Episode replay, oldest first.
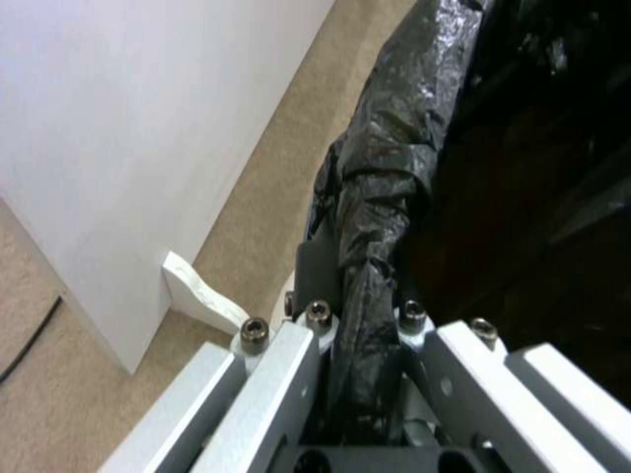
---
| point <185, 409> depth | 0.074 m |
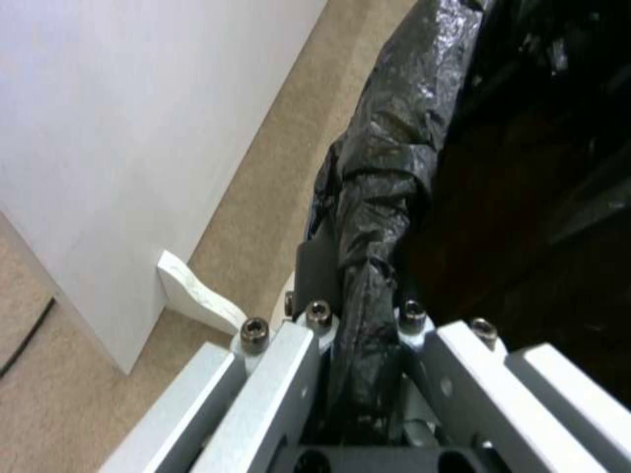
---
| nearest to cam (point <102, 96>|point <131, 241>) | point <102, 96> |
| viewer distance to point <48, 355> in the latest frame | 0.488 m |
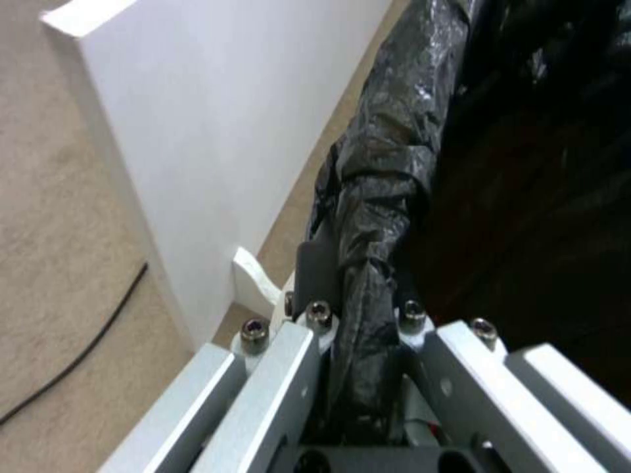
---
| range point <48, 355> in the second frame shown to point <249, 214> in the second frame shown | 0.368 m |
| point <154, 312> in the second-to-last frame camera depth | 0.493 m |
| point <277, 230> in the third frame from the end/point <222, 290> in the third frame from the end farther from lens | point <277, 230> in the third frame from the end |
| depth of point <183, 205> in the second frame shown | 0.495 m |
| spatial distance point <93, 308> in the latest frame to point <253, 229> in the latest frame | 0.294 m |
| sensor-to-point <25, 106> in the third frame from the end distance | 0.225 m |
